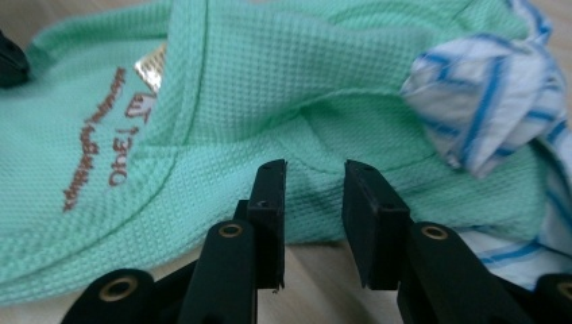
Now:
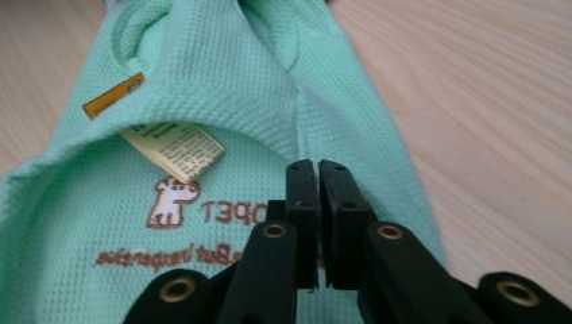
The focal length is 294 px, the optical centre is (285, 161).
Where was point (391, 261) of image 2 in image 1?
on the gripper
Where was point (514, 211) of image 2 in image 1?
out of view
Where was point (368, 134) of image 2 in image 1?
hidden
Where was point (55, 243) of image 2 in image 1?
out of view
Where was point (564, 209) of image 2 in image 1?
out of view
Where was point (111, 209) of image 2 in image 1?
out of view
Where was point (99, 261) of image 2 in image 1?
out of view
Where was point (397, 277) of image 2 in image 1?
on the gripper
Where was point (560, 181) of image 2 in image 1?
out of view
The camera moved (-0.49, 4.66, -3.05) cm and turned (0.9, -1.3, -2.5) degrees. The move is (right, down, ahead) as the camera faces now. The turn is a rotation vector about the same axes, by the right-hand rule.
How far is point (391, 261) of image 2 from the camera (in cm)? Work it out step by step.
Same point in image 1: it moves with the camera, so can't triangulate
Depth ≈ 5.7 cm
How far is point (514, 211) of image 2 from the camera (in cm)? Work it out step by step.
Same point in image 1: out of view, so can't triangulate
Depth ≈ 11.5 cm
